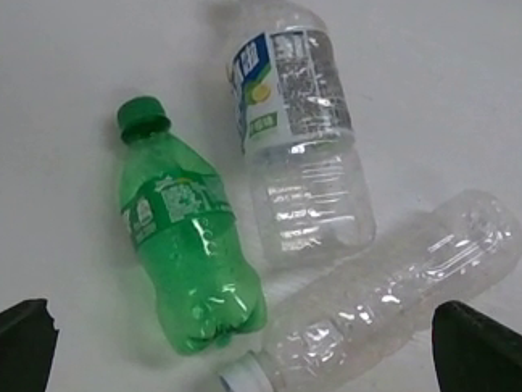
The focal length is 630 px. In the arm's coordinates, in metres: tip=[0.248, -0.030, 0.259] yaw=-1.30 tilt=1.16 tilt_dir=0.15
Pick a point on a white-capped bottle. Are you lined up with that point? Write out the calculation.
White-capped bottle: pixel (313, 210)
Where the gripper would land, going straight down: (145, 371)
Error right in the picture ≈ 0.100 m
Error up in the picture ≈ 0.102 m
Picture right, in the arm's axes = (cos(yaw), sin(yaw)) = (cos(-1.30), sin(-1.30)) = (0.267, -0.964)
Picture up, in the arm's axes = (-sin(yaw), cos(yaw)) = (0.964, 0.267)
Move = error right × picture right + error up × picture up = 0.100 × (0.267, -0.964) + 0.102 × (0.964, 0.267) = (0.125, -0.069) m
New position = tip + move = (0.248, -0.030) + (0.125, -0.069) = (0.373, -0.099) m
Length of the move = √(0.125² + (-0.069)²) = 0.143 m
Lined up (within 0.02 m)? 0.143 ≥ 0.02, so no
